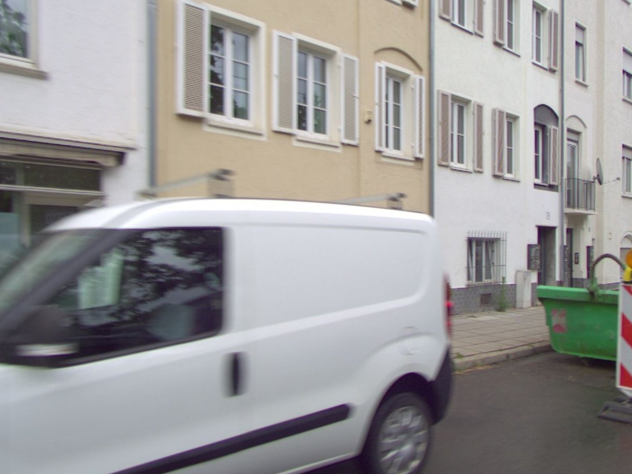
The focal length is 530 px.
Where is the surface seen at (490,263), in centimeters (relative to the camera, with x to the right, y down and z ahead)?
(455, 66, 1370)

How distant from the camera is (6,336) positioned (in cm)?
343

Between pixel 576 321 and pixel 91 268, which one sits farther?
pixel 576 321

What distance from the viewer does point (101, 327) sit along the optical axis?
3.76 meters

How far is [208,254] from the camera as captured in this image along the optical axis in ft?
9.34

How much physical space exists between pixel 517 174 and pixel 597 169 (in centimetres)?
478

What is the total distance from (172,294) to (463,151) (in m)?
11.8

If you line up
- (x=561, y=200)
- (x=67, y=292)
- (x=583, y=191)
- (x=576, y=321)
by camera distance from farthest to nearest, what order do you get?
(x=583, y=191) > (x=561, y=200) > (x=576, y=321) > (x=67, y=292)

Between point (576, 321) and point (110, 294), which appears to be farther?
point (576, 321)

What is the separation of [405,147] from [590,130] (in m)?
8.91

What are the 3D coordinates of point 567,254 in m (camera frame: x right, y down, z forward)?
(7.54, 0.49, 15.76)

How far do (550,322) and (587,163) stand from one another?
11198mm

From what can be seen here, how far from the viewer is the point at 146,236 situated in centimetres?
258

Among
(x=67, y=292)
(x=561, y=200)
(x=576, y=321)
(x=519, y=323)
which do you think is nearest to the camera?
(x=67, y=292)

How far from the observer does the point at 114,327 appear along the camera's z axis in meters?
3.67

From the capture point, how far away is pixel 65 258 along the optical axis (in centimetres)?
232

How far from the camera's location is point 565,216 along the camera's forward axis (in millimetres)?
15658

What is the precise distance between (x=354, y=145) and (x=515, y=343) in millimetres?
4579

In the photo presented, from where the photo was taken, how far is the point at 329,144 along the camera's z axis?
9935mm

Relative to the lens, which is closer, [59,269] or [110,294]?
[59,269]

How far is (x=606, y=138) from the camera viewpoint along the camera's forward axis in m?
17.5

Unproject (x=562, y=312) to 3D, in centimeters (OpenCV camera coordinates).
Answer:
(353, 104, 754)

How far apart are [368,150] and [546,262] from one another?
8145 millimetres
